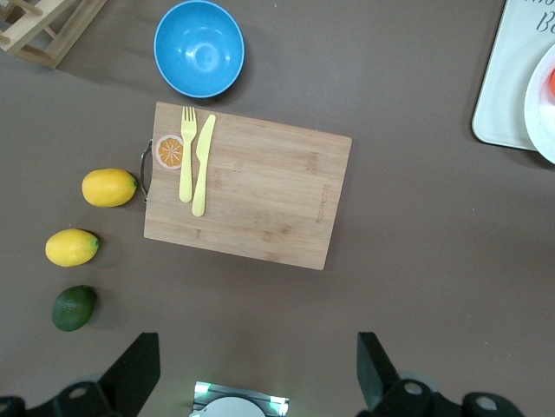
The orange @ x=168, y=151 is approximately five centimetres in width.
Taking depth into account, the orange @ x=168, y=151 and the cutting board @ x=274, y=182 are nineteen centimetres apart.
